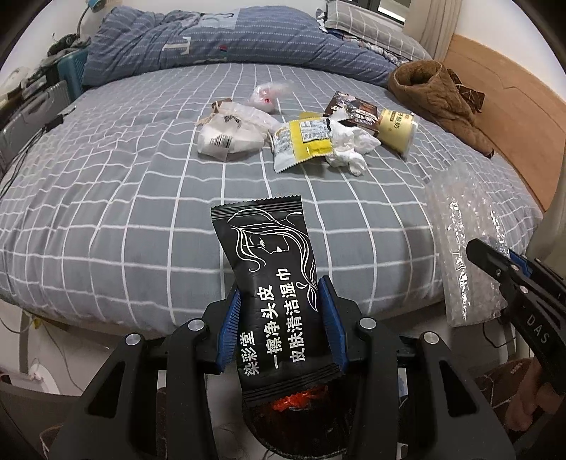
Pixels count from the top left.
Operator: Which one is closer to the lens, point (x=258, y=315) or point (x=202, y=262), in this image?
Robot: Point (x=258, y=315)
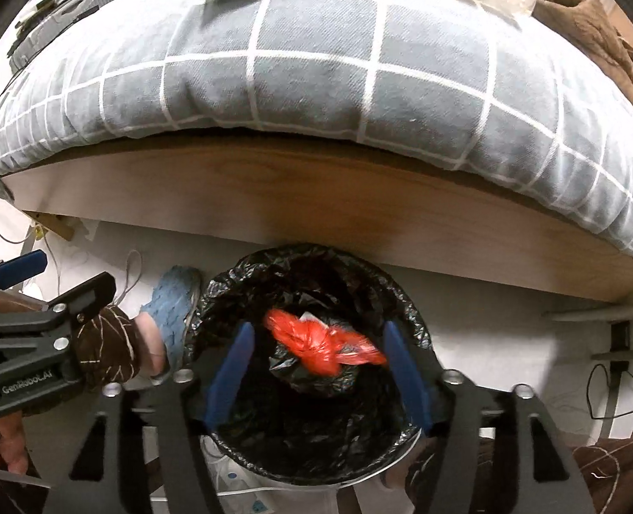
Operator: Which one is closer to the lens, point (x=166, y=240) or point (x=284, y=222), in this image?
Robot: Point (x=284, y=222)
